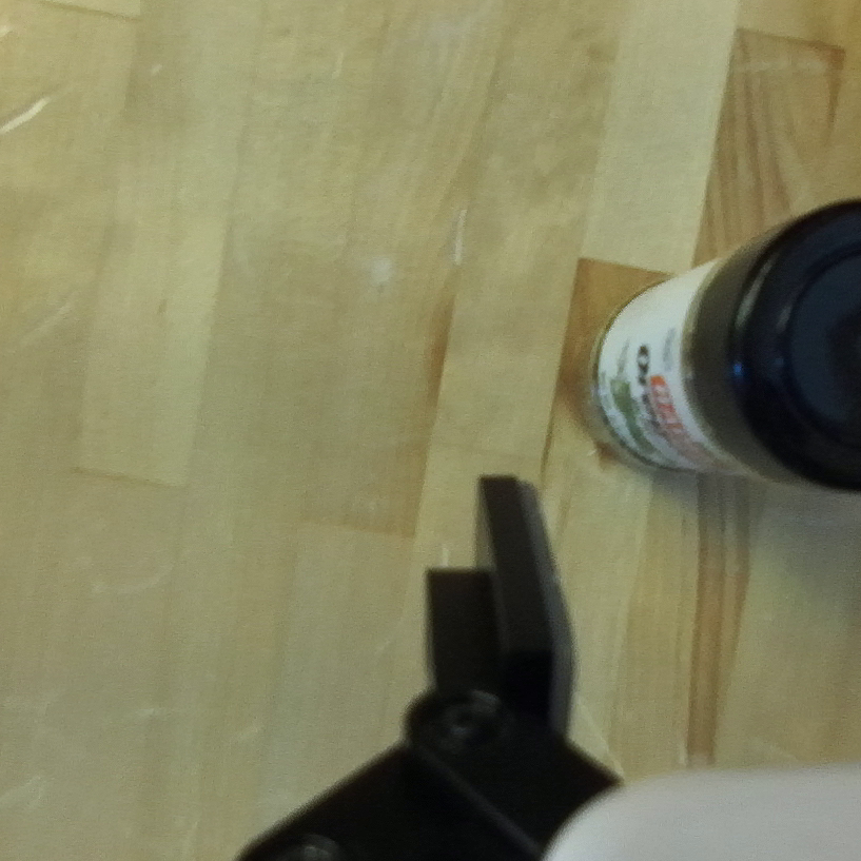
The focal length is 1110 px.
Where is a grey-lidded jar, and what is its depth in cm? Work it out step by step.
Location: (802, 364)
Opposite edges: (783, 480), (816, 212)
Span in pixels = √((816 - 783)² + (480 - 212)²) = 270 px
Real span ≈ 4.1 cm
Depth = focal length · real span / span in pixels = 1110 · 4.1 / 270 = 16.9 cm
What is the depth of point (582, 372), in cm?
26.8
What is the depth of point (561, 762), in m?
0.10
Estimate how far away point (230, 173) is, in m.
0.26
